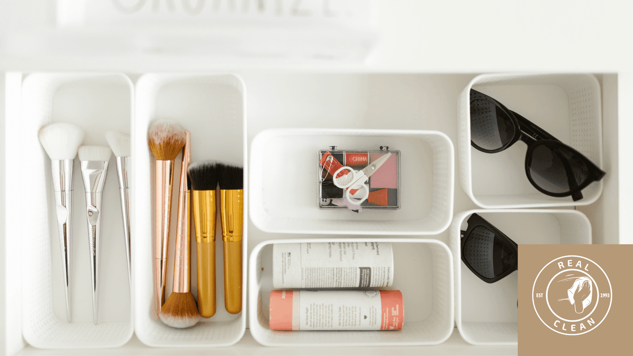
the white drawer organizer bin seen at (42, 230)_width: 0.094 m
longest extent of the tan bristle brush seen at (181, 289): 0.184 m
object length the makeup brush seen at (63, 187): 0.184 m
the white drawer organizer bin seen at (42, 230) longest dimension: 0.263 m
